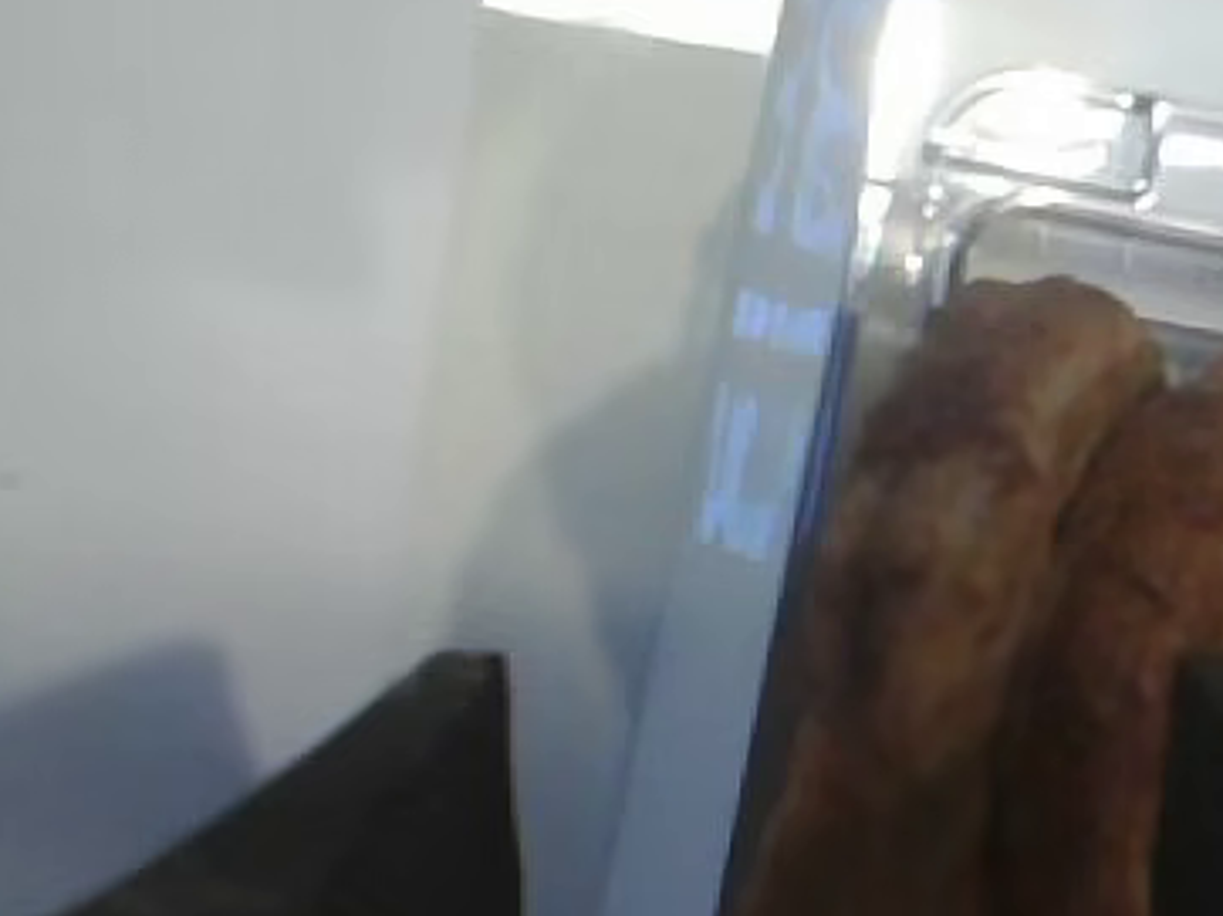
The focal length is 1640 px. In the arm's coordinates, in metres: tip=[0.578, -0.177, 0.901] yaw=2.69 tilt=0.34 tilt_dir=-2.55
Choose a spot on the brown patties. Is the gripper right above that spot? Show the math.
Brown patties: pixel (1113, 697)
Spot straight below the gripper: (844, 777)
Gap right in the image ≈ 0.024 m
Gap up in the image ≈ 0.003 m
Image right, in the arm's axes = (cos(yaw), sin(yaw)) = (cos(2.69), sin(2.69)) = (-0.900, 0.436)
Image up, in the arm's axes = (-sin(yaw), cos(yaw)) = (-0.436, -0.900)
Move = gap right × image right + gap up × image up = 0.024 × (-0.900, 0.436) + 0.003 × (-0.436, -0.900) = (-0.023, 0.008) m
Target = tip + move = (0.578, -0.177) + (-0.023, 0.008) = (0.555, -0.169) m
Length of the move = √((-0.023)² + 0.008²) = 0.024 m
Lined up (within 0.02 m)? 0.024 ≥ 0.02, so no
